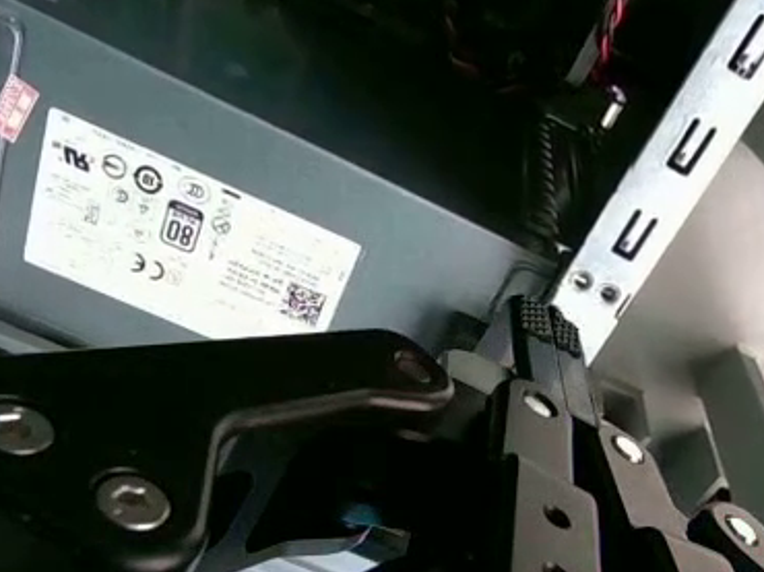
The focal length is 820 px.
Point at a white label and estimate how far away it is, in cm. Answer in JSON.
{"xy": [143, 230], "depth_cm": 20.2}
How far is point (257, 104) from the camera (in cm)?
19.3
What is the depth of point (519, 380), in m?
0.13
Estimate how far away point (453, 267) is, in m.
0.20
